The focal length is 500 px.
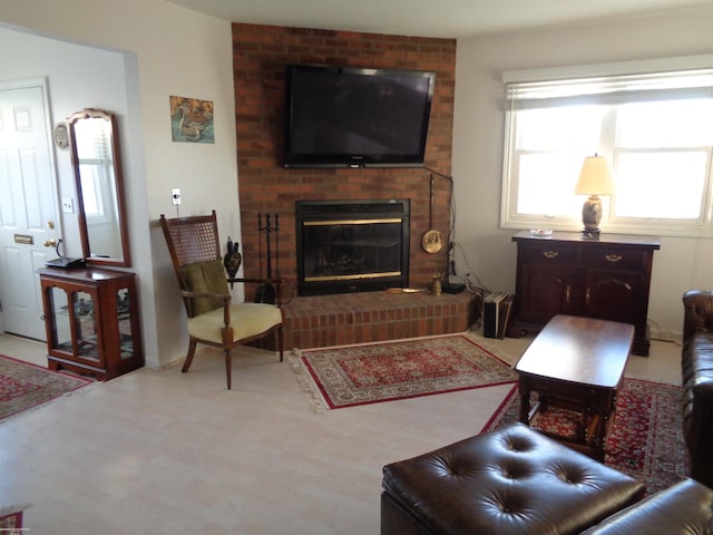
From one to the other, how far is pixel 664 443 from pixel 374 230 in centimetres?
266

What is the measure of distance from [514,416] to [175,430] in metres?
1.84

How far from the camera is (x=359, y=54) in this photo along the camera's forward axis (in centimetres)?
413

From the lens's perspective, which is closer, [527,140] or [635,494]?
[635,494]

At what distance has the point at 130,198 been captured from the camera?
3.38 m

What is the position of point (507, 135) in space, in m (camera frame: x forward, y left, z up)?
(4.32, -1.30, 1.14)

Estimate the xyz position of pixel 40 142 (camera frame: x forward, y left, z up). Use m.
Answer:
(3.78, 2.38, 0.94)

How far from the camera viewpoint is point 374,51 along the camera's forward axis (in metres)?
4.16

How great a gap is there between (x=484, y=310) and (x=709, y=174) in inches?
76.6

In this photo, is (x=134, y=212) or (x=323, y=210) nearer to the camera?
(x=134, y=212)

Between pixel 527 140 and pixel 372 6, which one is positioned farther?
pixel 527 140

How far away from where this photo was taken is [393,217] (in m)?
4.45

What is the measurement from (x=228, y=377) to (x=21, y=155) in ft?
8.24

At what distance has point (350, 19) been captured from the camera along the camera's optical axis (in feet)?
12.4

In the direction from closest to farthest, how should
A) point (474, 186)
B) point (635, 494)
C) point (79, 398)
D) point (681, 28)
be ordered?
point (635, 494) → point (79, 398) → point (681, 28) → point (474, 186)

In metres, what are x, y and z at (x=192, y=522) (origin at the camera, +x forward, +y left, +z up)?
(1.96, 0.64, -1.00)

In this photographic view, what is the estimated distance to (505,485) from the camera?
153 centimetres

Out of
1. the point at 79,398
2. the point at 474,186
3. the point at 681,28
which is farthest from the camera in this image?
the point at 474,186

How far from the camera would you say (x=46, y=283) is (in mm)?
3441

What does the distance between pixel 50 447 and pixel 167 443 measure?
0.57 meters

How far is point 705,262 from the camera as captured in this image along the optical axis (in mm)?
3836

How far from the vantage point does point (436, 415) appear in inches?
111

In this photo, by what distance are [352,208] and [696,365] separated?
2732 mm
